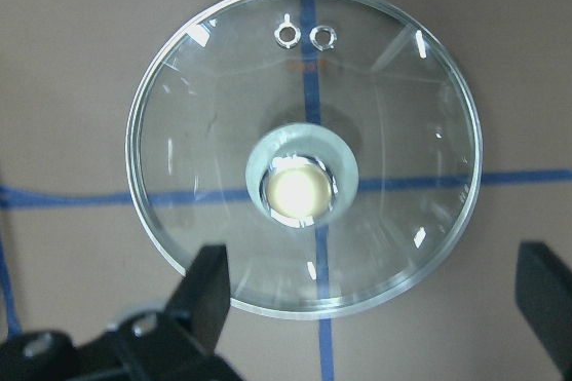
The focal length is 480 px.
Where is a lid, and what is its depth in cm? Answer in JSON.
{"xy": [304, 135], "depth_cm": 30.1}
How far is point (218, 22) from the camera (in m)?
0.28
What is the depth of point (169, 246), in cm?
31.4
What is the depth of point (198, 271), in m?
0.12
